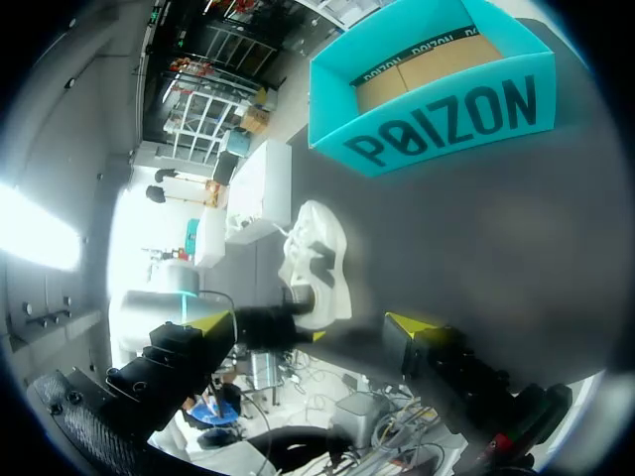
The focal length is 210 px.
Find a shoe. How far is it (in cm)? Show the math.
Position in the image: (314, 247)
Edges: (308, 200), (318, 328)
Size in the image = sqrt((318 - 308)^2 + (328 - 200)^2) = 128 px
Real size ≈ 28.2 cm
Distance = focal length * real size / size in the image = 210 * 28.2 / 128 = 46.3 cm
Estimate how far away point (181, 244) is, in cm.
382.4
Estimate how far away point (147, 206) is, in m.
3.48
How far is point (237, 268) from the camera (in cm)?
97.9
